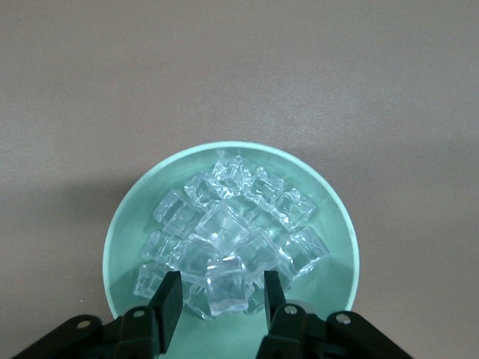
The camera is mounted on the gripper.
Q: Quick check: the ice located at (225, 280) wider than 3.2 centimeters? Write 1 for yes and 0 for no.
A: 0
